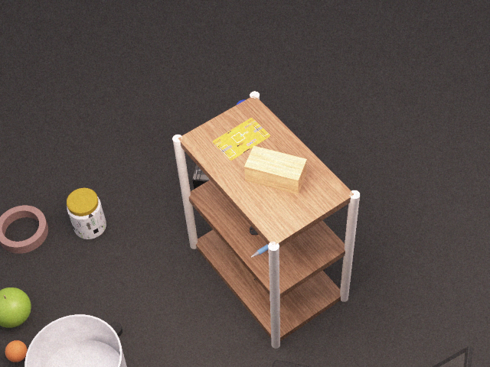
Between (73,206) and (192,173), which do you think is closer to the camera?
(73,206)

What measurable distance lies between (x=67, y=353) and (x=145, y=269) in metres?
0.226

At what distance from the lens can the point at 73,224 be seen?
5.829ft

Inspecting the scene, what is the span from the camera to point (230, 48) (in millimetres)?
2124

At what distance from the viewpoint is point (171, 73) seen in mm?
2083

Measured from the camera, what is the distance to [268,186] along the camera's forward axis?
144.8 centimetres

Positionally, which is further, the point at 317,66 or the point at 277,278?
the point at 317,66

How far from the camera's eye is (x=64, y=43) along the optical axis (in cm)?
215.6

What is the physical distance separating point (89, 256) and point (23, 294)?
16.6cm

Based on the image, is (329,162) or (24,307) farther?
(329,162)

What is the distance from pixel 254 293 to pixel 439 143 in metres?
0.552

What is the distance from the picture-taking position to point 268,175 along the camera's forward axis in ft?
4.673

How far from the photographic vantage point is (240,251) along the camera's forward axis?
1570mm

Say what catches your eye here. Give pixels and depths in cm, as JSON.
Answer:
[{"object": "ball", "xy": [16, 351], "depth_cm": 162.5}]

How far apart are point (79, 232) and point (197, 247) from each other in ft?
0.800

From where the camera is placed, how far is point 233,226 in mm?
1601

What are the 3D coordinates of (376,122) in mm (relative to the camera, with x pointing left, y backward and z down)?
(-292, -1968, -135)

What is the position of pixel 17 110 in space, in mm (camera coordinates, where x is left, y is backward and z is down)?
(523, -2031, -168)
